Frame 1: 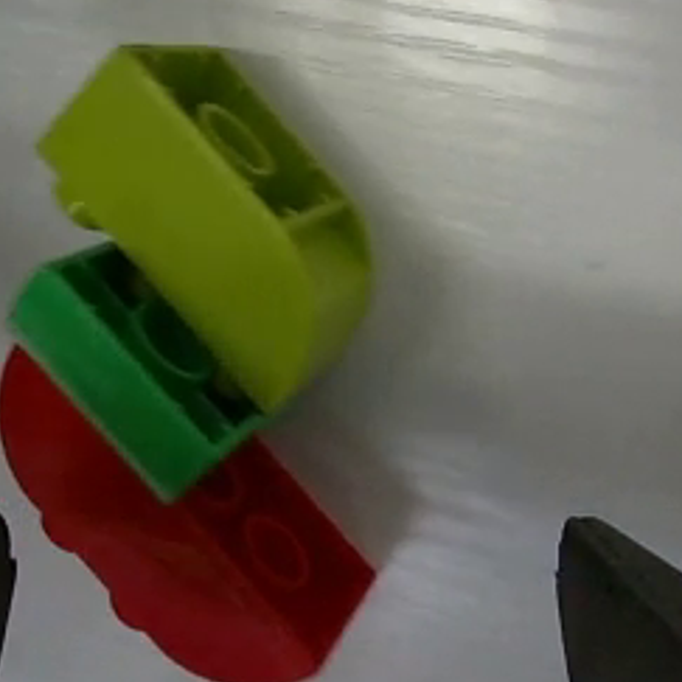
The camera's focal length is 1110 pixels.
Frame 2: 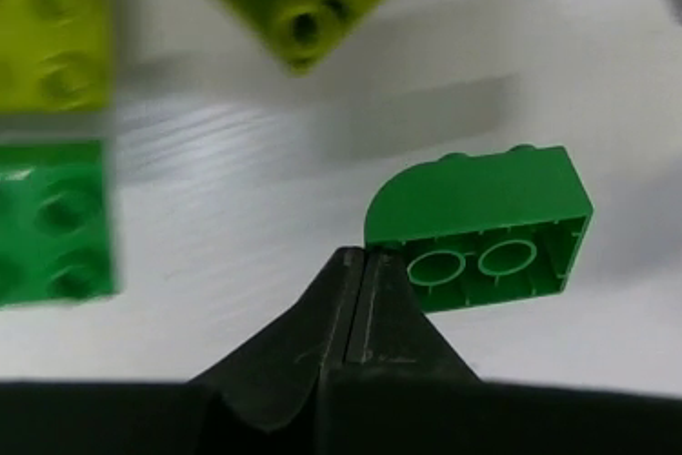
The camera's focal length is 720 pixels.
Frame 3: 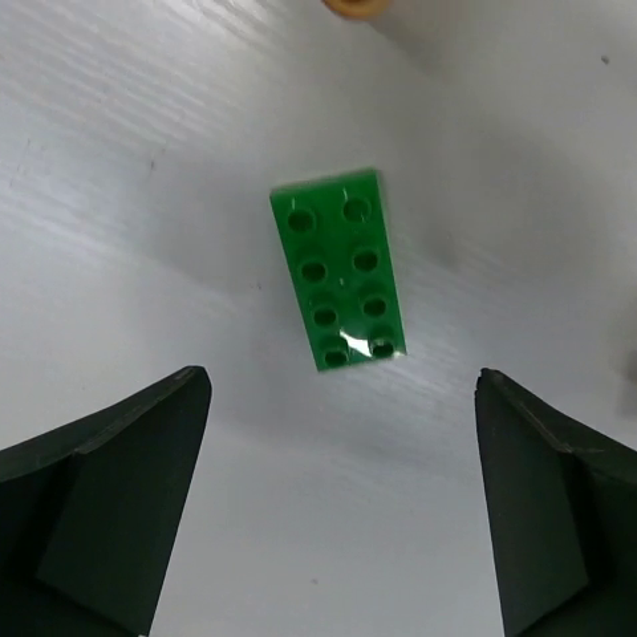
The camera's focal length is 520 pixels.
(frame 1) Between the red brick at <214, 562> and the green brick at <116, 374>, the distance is 1.3in.
